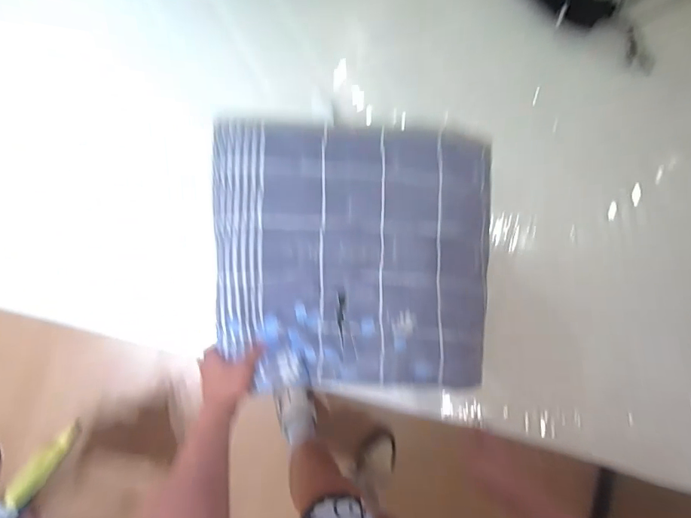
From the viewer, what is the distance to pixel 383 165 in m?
0.700

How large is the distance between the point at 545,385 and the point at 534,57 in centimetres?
67.2

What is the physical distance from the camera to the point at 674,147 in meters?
0.987

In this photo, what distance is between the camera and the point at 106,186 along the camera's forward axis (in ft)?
3.567

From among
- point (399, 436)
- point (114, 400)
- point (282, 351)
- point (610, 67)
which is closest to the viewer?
point (282, 351)

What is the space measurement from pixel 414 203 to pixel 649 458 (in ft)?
2.384

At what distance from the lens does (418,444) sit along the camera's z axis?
135.2 cm

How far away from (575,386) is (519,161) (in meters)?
0.475

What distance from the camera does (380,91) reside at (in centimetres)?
92.0

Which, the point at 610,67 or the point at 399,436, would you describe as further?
the point at 399,436

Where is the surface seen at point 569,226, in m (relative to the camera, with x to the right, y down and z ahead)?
(0.465, -0.068, 0.901)

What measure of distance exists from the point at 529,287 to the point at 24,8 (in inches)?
47.60

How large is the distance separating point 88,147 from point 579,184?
113.9 centimetres

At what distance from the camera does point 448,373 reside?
67.3 cm

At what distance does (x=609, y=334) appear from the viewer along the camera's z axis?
91.9 cm

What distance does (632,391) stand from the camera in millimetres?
908

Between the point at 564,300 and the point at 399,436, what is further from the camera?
the point at 399,436

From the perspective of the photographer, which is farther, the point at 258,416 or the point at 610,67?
the point at 258,416

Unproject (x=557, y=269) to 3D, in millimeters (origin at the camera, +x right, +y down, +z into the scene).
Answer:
(435, 22, 891)

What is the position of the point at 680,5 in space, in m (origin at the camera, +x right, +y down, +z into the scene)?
(0.683, -0.516, 0.884)

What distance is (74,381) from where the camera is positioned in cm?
124.5

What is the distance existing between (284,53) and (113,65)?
1.706 feet

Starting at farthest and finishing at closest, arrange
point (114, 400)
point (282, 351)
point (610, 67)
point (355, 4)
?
point (114, 400)
point (610, 67)
point (355, 4)
point (282, 351)
